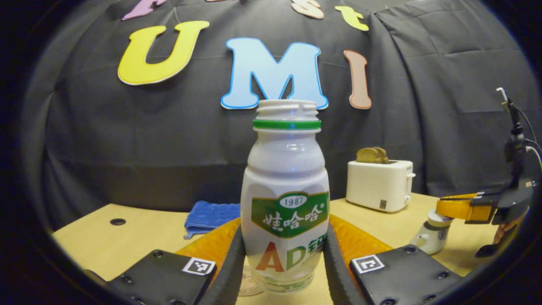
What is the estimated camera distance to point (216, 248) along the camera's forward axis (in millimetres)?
83

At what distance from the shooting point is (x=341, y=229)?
0.10 metres

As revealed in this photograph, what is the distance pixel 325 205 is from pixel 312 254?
0.04m

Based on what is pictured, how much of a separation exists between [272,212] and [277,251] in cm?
3.0

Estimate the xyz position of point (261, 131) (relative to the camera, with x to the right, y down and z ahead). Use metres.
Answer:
(-0.004, -0.011, 0.082)

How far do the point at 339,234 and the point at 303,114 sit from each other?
84 mm

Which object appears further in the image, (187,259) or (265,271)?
(265,271)

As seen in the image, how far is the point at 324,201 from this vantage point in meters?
0.08

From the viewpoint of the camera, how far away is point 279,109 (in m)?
0.08

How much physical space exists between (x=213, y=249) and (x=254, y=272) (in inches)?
1.86

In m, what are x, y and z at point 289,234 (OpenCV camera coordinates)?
(0.009, 0.046, 0.078)

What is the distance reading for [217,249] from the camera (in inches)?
3.22

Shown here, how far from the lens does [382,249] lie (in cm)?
6.9

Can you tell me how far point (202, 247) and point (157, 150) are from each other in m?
0.37

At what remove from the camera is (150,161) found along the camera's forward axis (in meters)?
0.36

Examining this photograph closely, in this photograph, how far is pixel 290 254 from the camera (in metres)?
0.08

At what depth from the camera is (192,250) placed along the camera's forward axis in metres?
0.08

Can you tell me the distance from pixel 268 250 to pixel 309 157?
2.41 inches

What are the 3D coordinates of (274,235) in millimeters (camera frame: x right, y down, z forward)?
(1, 47, 79)
